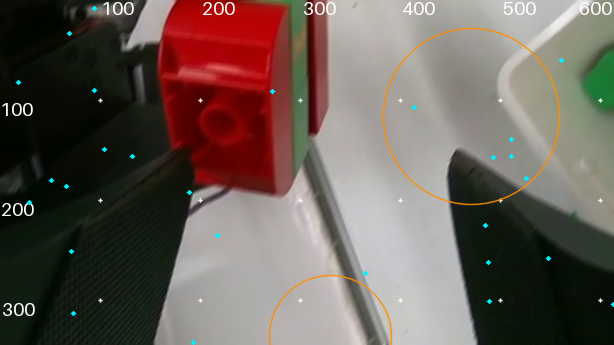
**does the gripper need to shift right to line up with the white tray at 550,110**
yep

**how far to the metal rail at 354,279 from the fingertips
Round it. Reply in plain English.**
The Euclidean distance from the gripper fingertips to the metal rail at 354,279 is 0.37 m.

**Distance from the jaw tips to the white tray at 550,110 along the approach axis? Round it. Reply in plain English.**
Counting only the direction the gripper points, the white tray at 550,110 is ahead of the jaw tips by 0.07 m.

